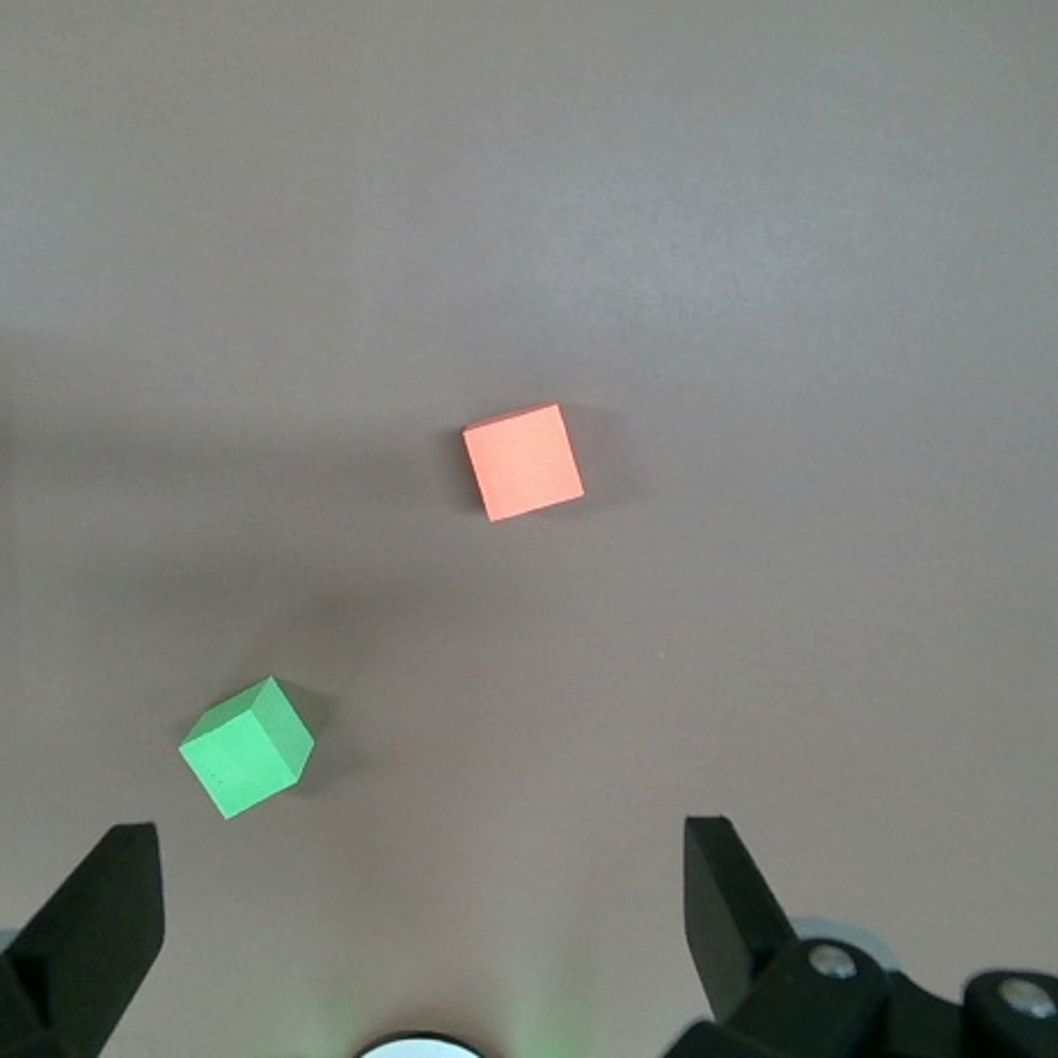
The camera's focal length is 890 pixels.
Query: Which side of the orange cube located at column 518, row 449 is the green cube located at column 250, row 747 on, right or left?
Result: left
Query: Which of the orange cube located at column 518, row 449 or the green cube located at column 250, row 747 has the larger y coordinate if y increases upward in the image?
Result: the orange cube
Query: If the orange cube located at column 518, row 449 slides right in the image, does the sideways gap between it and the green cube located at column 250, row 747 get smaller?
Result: no
